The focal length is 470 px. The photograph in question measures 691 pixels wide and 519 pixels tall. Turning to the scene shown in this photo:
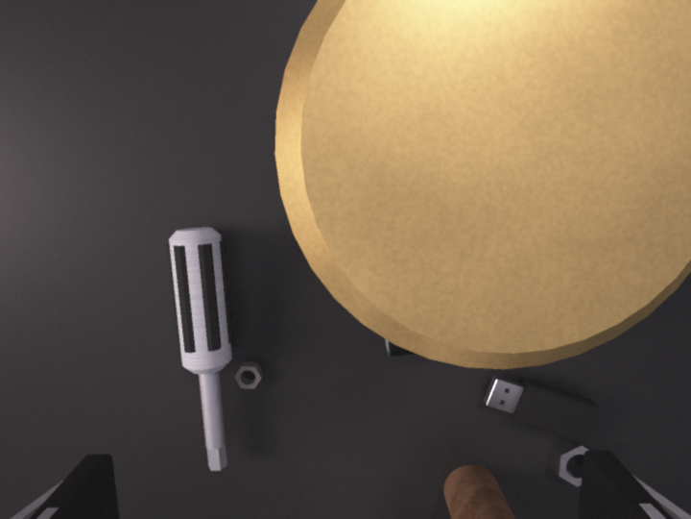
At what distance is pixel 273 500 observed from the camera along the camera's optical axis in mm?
205

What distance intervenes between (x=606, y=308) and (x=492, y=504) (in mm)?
143

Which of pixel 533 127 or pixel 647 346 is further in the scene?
pixel 647 346

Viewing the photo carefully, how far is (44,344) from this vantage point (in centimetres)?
19.4

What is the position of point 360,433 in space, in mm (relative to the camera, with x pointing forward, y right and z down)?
(200, 6, 75)

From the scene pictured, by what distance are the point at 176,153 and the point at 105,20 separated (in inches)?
2.12

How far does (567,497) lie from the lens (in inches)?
8.05

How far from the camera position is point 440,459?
20.2 centimetres

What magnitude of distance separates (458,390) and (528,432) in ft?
0.119

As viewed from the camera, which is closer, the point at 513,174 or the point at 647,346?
the point at 513,174

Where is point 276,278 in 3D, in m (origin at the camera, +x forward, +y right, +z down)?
(0.189, -0.028, 0.008)

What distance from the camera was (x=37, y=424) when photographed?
200 mm

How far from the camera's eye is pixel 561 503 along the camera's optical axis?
0.205 m

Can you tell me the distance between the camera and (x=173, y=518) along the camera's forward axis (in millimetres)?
207

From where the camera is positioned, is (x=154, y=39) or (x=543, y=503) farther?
(x=543, y=503)

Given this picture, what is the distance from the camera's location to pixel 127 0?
0.567ft
